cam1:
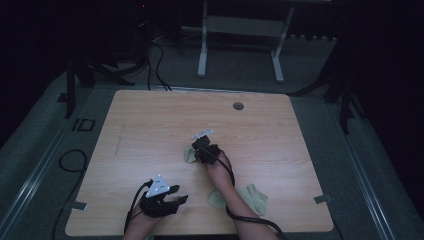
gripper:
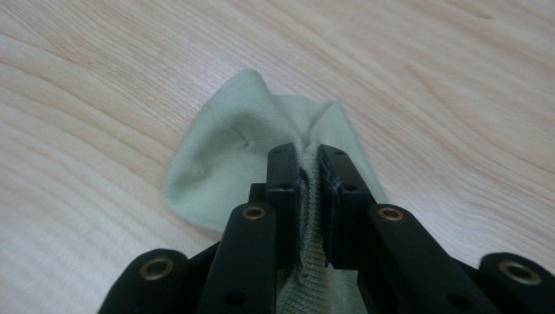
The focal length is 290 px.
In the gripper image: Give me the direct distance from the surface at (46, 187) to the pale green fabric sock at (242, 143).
86 mm
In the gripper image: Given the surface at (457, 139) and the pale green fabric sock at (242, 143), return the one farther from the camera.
the surface at (457, 139)
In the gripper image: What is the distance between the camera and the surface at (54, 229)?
110 mm
